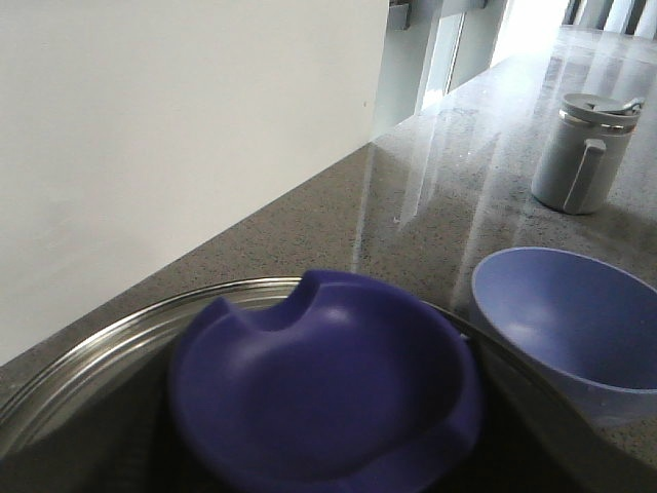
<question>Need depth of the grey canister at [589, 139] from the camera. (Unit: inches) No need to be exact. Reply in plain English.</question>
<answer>The estimated depth of the grey canister at [589, 139] from the camera is 22 in.</answer>
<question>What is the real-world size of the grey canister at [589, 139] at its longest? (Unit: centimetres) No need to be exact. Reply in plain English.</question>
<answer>Physically, the grey canister at [589, 139] is about 14 cm in length.</answer>
